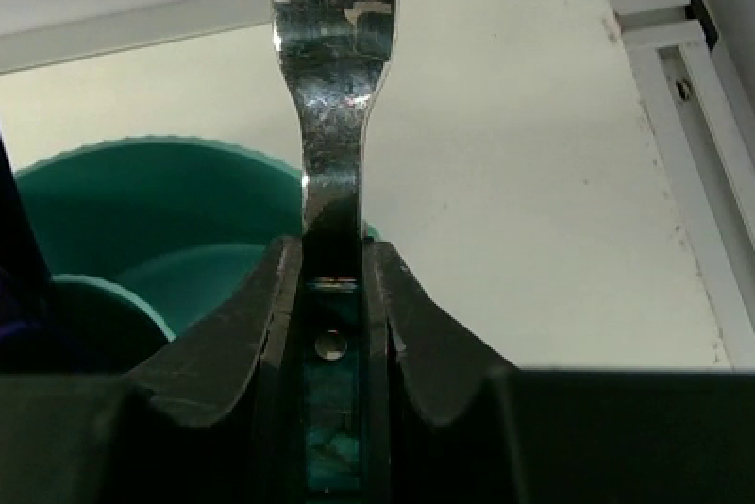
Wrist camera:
Input: Suppose the gripper grabbed at its current spot and missed the teal caddy at (168, 185); from the camera's view, was the miss to the left or right of the teal caddy at (168, 185)? Format: JSON
Output: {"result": "right"}
Input: After turning this image 90 degrees to the left, is the teal caddy at (168, 185) in the bottom or top half? Format: JSON
Output: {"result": "bottom"}
Input: Suppose the photo is turned upside down. Does the teal caddy at (168, 185) end up nearer the top than the silver-headed fork at (331, 23)? Format: JSON
Output: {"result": "yes"}
